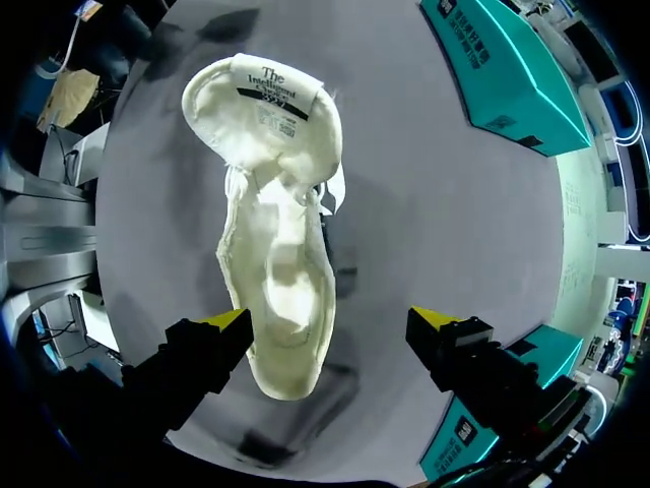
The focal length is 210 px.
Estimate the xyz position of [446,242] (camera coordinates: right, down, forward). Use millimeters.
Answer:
(149, 11, 247)

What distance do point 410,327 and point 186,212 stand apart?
253mm

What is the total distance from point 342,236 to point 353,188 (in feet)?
0.178

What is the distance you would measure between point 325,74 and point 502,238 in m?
0.352

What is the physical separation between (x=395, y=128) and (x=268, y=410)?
0.427 meters

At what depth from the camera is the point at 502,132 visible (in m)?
0.241

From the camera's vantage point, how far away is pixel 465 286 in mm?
251

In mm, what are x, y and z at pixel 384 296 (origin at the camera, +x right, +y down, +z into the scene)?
(64, 73, 239)

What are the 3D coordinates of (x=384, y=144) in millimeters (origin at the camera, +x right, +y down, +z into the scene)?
(65, -106, 237)

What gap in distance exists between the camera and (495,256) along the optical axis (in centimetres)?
25.6

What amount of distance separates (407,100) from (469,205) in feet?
0.552

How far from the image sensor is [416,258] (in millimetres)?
243

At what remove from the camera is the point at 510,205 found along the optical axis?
25.9cm

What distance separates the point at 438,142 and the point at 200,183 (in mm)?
305

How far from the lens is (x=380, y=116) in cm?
23.6

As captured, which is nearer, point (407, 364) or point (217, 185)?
point (217, 185)

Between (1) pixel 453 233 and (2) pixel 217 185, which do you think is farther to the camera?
(1) pixel 453 233

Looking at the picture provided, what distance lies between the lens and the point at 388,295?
9.45 inches

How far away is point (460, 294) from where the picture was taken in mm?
251

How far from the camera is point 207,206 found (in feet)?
0.715
